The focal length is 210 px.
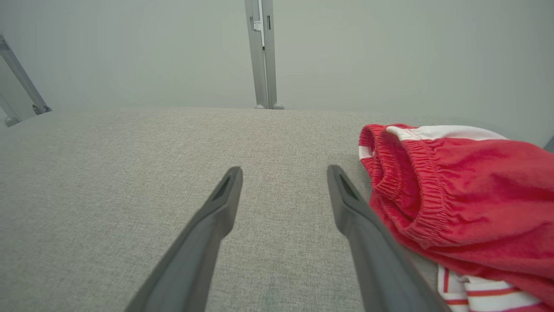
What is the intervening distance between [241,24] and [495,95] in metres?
0.783

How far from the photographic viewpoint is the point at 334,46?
2.035 feet

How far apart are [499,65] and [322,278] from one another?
0.794m

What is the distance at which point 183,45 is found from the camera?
26.63 inches

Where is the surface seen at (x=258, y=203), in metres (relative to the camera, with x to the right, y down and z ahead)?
(-0.019, 0.050, 0.220)

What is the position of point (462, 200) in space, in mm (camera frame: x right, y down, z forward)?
(132, 33, 149)

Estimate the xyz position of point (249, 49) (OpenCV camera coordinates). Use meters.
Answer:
(-0.085, -0.322, 0.658)

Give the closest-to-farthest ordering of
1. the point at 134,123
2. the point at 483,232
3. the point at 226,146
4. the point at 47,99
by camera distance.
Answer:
the point at 483,232, the point at 226,146, the point at 134,123, the point at 47,99

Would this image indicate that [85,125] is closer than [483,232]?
No

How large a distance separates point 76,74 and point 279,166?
999 mm

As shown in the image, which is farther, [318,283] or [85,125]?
[85,125]

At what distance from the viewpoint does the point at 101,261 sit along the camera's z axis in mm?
179

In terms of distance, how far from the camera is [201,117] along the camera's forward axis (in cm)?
40.1

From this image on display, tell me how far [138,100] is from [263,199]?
0.839m

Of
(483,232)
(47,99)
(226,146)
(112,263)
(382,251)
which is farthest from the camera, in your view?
(47,99)

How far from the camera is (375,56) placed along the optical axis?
61.7 centimetres

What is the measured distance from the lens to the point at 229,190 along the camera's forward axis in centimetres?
9.0

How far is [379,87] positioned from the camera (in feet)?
2.173

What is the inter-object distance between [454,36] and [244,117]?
1.999 ft

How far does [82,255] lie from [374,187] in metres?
0.265

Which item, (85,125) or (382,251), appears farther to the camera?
(85,125)

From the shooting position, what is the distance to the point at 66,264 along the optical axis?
17.8 centimetres

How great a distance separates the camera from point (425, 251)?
160mm
